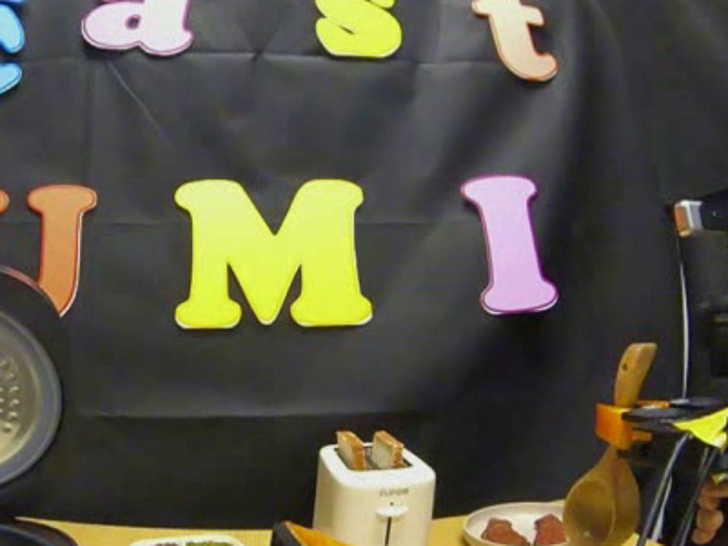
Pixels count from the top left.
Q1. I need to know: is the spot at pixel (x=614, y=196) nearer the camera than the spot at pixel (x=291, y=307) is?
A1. No

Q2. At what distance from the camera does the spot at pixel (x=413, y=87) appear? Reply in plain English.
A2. 49.6 in from the camera.

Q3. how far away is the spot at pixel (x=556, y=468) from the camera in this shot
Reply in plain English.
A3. I'd estimate 46.2 in.

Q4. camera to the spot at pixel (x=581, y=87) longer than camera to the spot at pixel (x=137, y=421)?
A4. Yes

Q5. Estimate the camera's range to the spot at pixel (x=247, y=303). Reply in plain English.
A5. Somewhere near 41.3 in.

